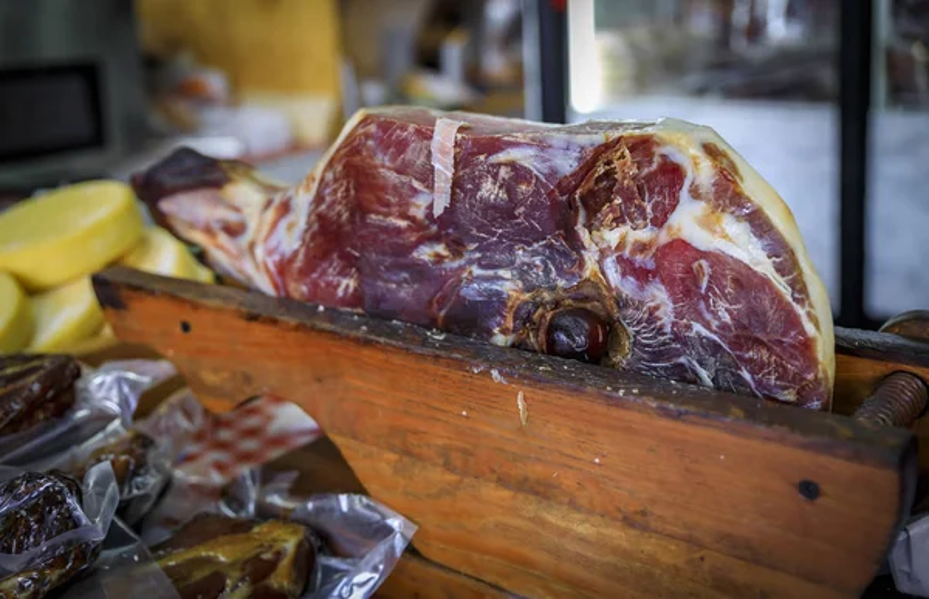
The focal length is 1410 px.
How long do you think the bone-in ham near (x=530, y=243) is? 18.4 inches
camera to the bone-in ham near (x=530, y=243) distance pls 37.5 inches
